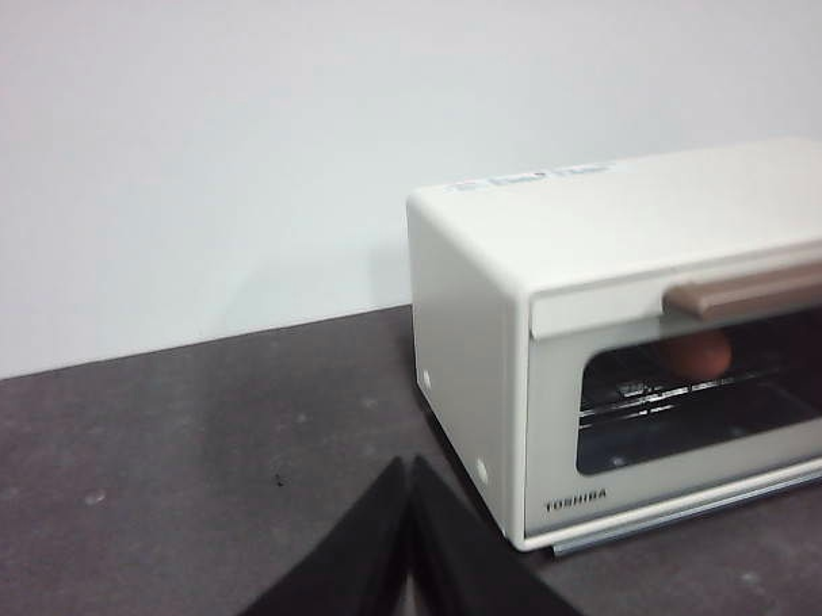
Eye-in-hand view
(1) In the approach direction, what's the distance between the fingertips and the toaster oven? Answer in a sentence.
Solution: In the pointing direction, the distance still to close between the jaws and the toaster oven is 0.20 meters.
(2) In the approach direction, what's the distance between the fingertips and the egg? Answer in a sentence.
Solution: In the pointing direction, the distance still to close between the jaws and the egg is 0.23 meters.
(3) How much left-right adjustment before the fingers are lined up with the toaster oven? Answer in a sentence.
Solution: For the fingers to line up with the toaster oven, the hand should shift 0.11 meters right.
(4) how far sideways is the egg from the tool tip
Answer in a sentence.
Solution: The arm's lateral step to align the jaws with the egg is 0.17 meters right.
